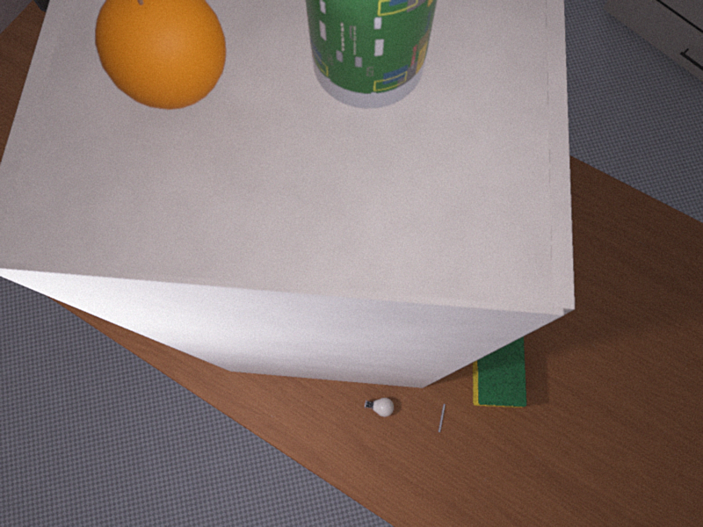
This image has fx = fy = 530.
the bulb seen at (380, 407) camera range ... 83.0 cm
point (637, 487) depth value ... 82.0 cm
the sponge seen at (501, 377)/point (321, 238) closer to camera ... point (321, 238)
